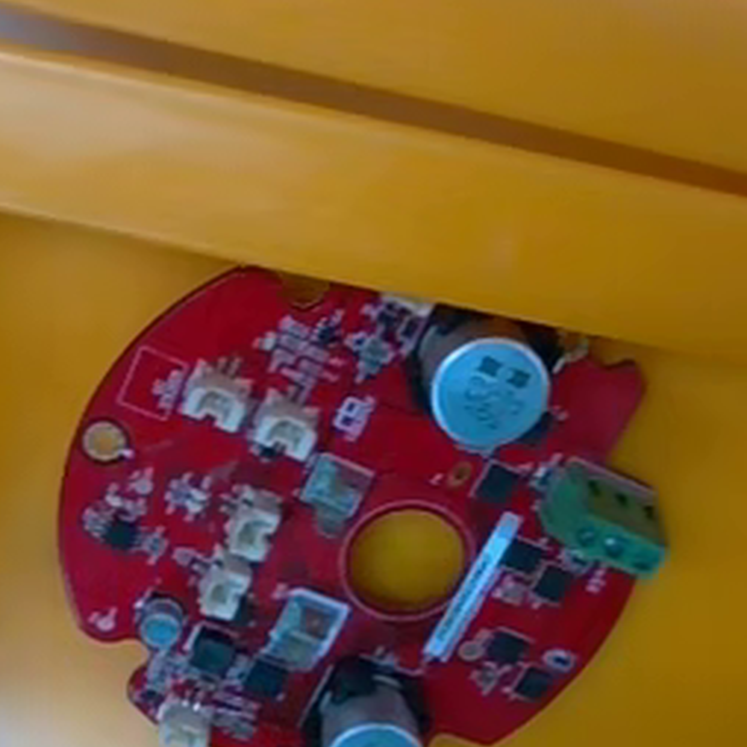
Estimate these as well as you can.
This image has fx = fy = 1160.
Suppose a robot drags the green connector a little to the left. Relative to the image, is that away from the centre or toward the centre?
(A) away from the centre (B) toward the centre
(B)
Pushing the green connector rightward: does that bring it nearer the image centre?
(A) no (B) yes
(A)
